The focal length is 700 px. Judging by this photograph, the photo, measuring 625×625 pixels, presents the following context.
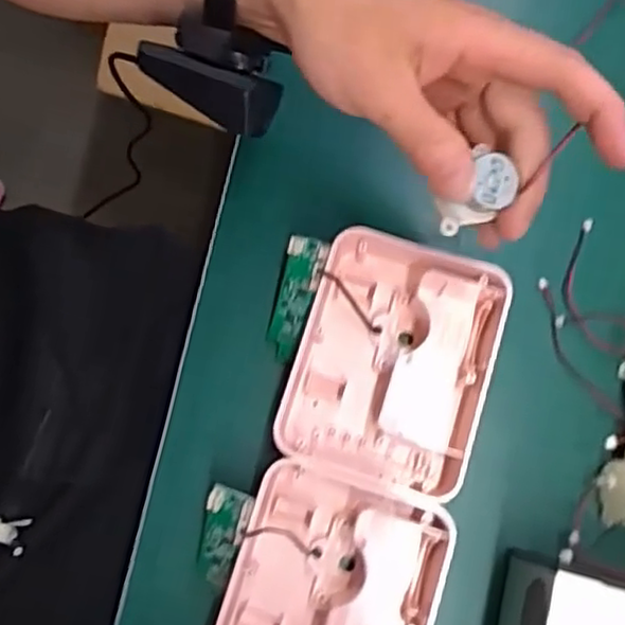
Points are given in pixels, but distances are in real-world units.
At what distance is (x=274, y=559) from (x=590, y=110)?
269 mm

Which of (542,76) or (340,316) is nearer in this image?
(542,76)

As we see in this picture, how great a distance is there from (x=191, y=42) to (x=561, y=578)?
29.6 centimetres

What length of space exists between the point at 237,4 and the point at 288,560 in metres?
0.28

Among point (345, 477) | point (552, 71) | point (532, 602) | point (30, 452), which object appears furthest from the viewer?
point (30, 452)

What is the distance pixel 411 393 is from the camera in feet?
1.32

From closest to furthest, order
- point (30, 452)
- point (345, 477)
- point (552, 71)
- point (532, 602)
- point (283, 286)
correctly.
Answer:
point (552, 71), point (532, 602), point (345, 477), point (283, 286), point (30, 452)

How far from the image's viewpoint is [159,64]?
1.124 ft

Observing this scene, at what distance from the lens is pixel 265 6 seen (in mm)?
318

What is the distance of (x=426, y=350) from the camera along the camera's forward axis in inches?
16.06

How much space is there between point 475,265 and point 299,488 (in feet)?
0.51

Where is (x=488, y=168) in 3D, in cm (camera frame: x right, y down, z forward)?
(7.4, -6.0, 29.5)

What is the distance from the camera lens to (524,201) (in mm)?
297

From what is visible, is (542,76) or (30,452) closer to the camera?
(542,76)

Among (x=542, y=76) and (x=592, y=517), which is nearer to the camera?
(x=542, y=76)

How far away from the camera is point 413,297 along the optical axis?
1.335 ft

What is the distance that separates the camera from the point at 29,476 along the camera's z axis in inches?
19.11

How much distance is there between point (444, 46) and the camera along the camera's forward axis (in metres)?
0.29

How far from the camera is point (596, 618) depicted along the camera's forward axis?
30.5 centimetres

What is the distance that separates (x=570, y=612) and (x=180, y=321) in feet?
1.09

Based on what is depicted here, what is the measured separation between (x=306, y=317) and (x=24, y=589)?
271 millimetres

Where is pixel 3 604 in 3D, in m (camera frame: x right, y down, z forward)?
(-0.204, 0.193, 0.465)

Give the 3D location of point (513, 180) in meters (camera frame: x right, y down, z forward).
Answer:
(0.085, -0.056, 0.299)
